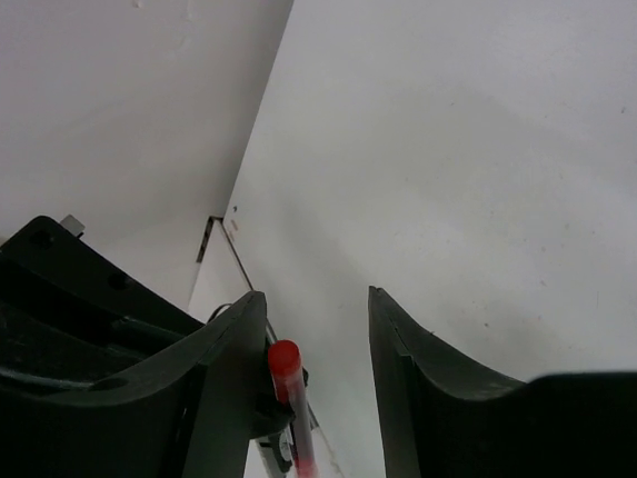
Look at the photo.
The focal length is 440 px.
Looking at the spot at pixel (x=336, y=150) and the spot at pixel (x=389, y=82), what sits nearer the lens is the spot at pixel (x=389, y=82).
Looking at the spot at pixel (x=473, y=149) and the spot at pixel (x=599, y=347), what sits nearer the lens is the spot at pixel (x=599, y=347).
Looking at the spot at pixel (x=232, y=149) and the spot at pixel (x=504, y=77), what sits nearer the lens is the spot at pixel (x=504, y=77).
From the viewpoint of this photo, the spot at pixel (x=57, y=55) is 53.3 cm away.
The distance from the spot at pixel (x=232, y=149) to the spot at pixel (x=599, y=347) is 58.3 cm.
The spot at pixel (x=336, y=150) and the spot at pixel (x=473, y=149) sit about 17.3 cm from each other.
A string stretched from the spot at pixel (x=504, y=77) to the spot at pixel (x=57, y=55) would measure 51.4 cm.
